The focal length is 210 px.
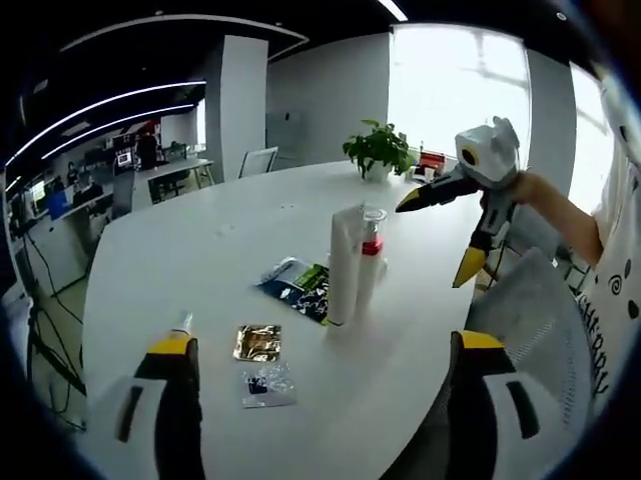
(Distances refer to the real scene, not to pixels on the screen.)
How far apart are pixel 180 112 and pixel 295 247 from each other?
6.152 metres

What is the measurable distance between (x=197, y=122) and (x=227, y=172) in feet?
11.474

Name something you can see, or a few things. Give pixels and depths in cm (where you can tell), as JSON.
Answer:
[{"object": "gold foil packet", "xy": [258, 342], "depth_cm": 26.0}, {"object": "potted plant", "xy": [378, 150], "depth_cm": 98.0}, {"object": "clear packet", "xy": [267, 385]}]

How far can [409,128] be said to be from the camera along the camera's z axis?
2149mm

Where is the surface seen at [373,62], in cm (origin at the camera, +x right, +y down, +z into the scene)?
(62.8, -229.8, 196.7)

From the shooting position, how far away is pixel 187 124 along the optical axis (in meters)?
4.200

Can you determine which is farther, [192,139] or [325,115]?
[192,139]

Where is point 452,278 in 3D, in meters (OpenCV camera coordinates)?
(0.272, 0.083, 0.388)

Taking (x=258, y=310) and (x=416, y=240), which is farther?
(x=416, y=240)

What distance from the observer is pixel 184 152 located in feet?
9.249

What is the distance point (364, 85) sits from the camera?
7.182 feet

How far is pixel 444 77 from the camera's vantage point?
1.580m

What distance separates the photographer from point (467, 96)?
1525 mm

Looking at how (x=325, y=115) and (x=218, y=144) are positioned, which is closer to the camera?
(x=218, y=144)

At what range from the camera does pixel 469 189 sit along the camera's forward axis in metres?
0.238

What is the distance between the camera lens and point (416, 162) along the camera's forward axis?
1480mm

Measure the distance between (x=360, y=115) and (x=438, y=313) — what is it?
275.8 cm

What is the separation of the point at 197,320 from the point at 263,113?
3.159 metres
